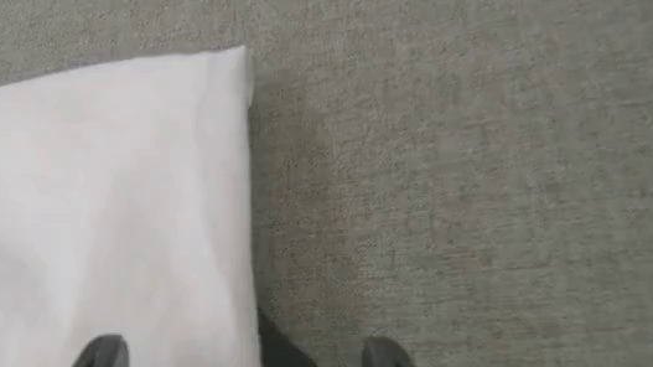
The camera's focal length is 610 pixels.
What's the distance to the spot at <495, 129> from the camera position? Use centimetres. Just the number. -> 16.6
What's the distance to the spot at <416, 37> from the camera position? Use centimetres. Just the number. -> 19.0
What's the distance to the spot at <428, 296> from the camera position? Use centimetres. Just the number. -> 14.4
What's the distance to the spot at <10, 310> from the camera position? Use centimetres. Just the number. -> 15.5
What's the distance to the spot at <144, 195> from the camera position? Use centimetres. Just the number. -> 16.2
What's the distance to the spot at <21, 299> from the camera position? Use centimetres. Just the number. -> 15.7
